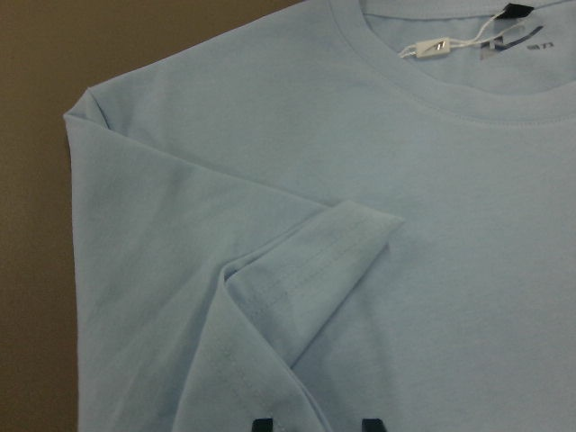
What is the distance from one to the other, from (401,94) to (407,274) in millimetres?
99

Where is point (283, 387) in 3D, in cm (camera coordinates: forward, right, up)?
(17.0, -0.2, -6.9)

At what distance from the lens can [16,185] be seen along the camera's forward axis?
0.731ft

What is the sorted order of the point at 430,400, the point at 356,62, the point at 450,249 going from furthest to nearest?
the point at 356,62, the point at 450,249, the point at 430,400

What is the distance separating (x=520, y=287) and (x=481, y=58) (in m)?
0.127

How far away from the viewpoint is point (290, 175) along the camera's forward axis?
0.212 m

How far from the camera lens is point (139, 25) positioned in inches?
10.20

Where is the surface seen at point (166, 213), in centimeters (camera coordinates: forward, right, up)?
(20.9, -6.1, 0.2)

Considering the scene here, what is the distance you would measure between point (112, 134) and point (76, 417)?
14.0 cm

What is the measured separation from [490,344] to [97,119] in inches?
8.92

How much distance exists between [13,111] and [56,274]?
0.108 metres

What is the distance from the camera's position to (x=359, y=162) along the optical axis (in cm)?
21.1

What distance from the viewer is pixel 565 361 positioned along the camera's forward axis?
0.555 ft

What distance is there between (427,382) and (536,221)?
90mm

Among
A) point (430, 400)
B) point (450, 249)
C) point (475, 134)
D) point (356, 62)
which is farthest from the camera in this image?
point (356, 62)

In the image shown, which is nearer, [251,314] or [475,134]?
[251,314]

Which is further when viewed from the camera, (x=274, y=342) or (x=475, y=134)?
(x=475, y=134)

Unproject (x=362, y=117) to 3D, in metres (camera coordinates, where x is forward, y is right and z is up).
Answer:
(0.221, 0.039, 0.053)

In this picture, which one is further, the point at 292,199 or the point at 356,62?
the point at 356,62

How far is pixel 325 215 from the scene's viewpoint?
0.202 meters

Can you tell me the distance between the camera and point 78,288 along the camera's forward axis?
0.649ft

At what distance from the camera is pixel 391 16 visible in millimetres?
245

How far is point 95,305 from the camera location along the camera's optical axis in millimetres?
194
